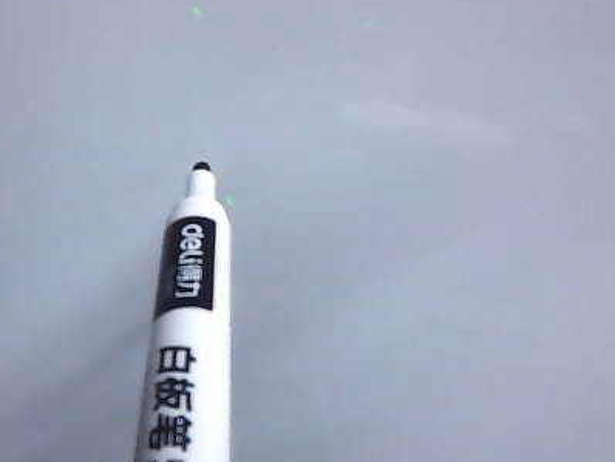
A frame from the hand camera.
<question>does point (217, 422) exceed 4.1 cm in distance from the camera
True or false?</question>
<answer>true</answer>
